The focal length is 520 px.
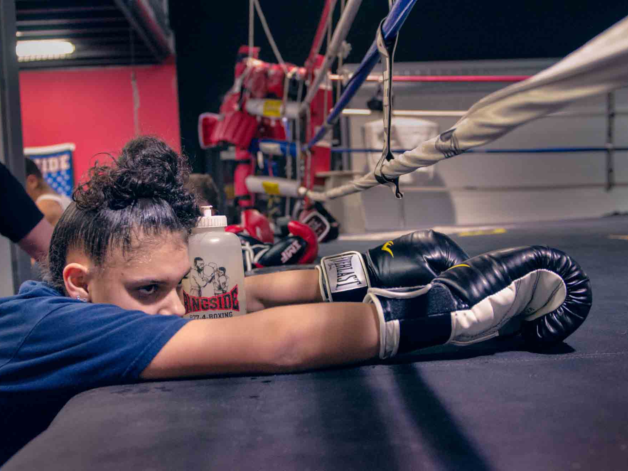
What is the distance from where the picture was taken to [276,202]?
4482 millimetres

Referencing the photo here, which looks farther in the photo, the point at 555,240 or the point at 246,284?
the point at 555,240

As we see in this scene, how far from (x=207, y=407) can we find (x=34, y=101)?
17.8 feet

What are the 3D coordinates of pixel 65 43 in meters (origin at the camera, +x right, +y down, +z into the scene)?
(-2.17, -1.68, 4.52)

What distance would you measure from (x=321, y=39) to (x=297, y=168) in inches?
31.4

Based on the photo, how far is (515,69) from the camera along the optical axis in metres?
4.64

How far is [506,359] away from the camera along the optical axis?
67 cm

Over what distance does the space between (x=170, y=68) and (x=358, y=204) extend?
2.31 meters

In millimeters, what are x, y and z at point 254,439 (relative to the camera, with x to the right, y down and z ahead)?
(-53, 181, 458)

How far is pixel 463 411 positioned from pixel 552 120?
4.90m

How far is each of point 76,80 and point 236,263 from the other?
502 cm

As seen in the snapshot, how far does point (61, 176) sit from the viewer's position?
4.99 m

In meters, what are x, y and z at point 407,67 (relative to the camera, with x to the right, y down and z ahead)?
(0.83, -1.50, 4.57)

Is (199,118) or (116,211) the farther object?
(199,118)

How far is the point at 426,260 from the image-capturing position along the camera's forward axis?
3.07 ft

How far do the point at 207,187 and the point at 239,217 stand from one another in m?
2.26

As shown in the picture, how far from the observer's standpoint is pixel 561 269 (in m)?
0.70

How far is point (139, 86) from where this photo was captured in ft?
16.6

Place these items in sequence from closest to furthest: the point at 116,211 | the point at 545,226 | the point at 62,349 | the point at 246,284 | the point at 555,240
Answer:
the point at 62,349 < the point at 116,211 < the point at 246,284 < the point at 555,240 < the point at 545,226

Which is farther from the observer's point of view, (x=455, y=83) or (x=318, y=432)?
(x=455, y=83)

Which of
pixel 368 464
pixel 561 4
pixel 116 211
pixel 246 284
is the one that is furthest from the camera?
pixel 561 4

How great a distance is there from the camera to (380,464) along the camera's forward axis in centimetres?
40

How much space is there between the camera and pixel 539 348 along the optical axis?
712mm
